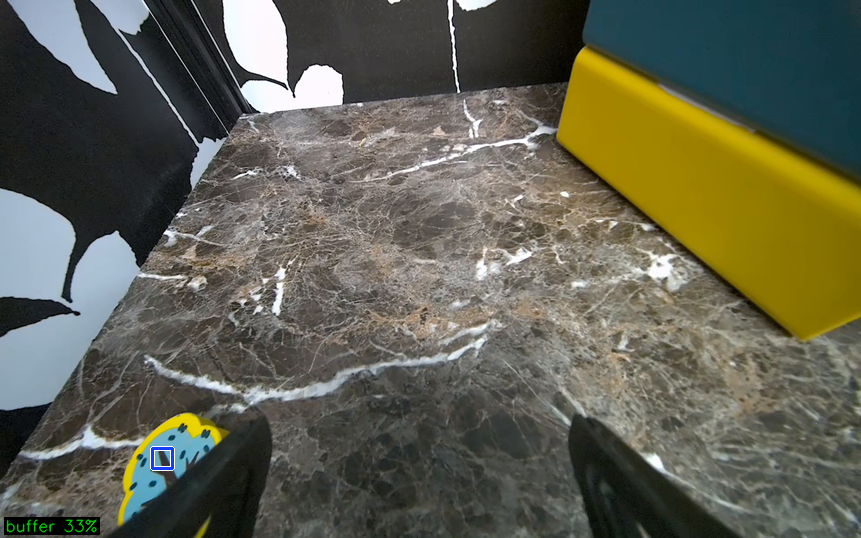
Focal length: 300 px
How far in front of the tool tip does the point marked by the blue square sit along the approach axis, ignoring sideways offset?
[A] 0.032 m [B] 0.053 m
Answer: A
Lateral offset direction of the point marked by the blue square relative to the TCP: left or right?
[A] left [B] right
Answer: A
